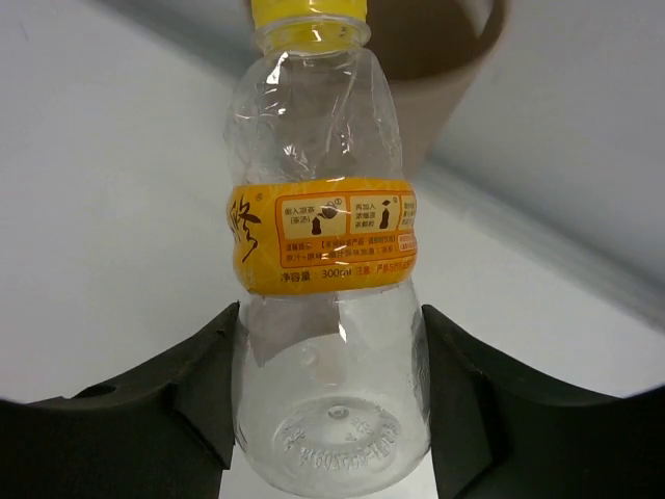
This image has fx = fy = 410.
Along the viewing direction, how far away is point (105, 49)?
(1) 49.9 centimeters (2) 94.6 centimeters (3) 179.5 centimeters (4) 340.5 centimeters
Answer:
1
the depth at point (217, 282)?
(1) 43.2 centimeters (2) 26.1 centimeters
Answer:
1
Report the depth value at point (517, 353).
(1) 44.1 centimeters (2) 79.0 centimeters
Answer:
1
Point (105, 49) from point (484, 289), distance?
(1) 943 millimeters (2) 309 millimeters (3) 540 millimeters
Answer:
3
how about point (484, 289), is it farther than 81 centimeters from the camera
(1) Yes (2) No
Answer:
2
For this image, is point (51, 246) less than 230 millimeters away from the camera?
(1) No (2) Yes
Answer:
1
